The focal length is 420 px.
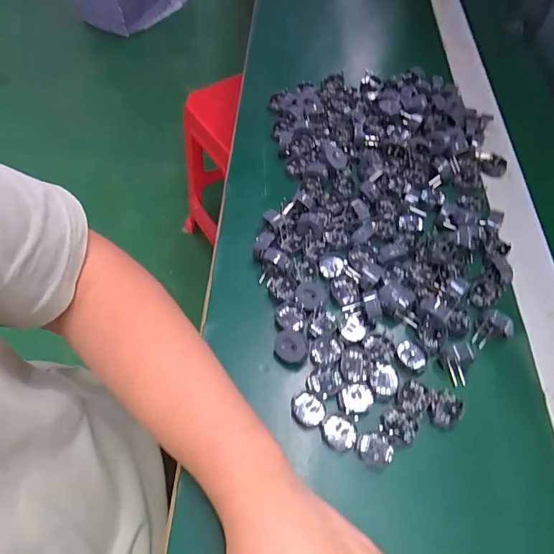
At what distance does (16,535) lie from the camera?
0.841ft

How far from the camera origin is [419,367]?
1.172ft

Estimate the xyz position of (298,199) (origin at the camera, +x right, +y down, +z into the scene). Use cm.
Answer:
(2.2, -8.1, 43.6)

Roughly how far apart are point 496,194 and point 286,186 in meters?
0.238

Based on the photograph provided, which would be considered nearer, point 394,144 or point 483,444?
point 483,444

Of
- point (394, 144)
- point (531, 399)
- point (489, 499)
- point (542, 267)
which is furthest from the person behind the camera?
point (394, 144)

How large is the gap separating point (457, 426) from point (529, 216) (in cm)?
25.5

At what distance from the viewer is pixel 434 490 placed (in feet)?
1.024

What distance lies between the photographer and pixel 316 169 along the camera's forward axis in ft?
1.504

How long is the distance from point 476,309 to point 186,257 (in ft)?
3.912

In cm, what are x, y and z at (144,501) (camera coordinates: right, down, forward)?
(-11.5, 19.6, 36.4)

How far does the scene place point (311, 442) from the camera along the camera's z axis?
331 mm

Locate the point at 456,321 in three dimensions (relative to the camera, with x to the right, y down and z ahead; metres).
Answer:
(0.161, 0.040, 0.376)

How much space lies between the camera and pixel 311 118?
0.513 metres

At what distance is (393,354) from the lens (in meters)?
0.364

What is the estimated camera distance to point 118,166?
4.894 ft

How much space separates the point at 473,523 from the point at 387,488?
0.207ft

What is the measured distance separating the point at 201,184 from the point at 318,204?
2.772 ft

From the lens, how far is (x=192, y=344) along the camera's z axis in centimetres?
32.9

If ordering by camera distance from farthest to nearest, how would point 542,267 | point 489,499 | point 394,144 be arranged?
point 394,144, point 542,267, point 489,499

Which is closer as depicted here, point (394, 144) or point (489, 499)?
point (489, 499)

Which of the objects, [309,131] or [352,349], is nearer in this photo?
[352,349]

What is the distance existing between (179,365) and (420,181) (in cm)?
33.4
